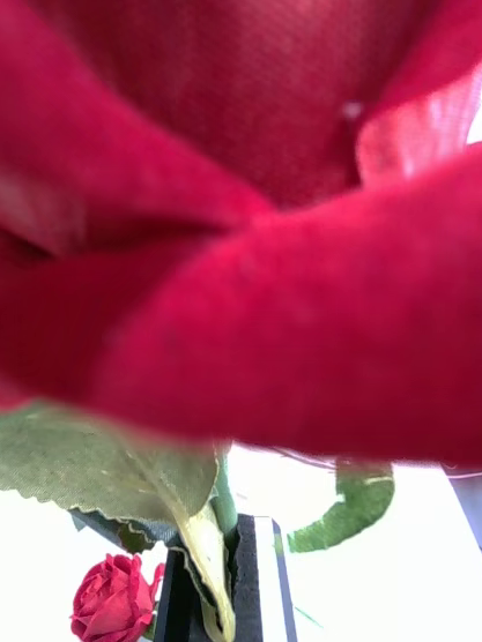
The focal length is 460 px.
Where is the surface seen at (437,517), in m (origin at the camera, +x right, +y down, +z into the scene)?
(0.321, 0.322, 0.758)

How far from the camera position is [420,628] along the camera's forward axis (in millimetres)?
535

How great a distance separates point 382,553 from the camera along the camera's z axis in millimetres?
632

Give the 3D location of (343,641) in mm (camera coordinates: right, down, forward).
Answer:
(107, 335, 486)

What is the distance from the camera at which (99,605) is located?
410mm

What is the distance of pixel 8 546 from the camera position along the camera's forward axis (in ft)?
1.48

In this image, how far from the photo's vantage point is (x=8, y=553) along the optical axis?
442 mm

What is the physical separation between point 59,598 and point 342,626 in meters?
0.30

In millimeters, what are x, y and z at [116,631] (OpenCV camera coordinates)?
(-109, 272, 401)

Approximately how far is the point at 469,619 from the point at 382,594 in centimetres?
11.6

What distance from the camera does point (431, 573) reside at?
0.63m

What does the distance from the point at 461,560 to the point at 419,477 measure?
0.647 feet

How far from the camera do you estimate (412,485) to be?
824 mm

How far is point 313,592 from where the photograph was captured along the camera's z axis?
53.0cm

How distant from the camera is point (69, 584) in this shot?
1.434ft
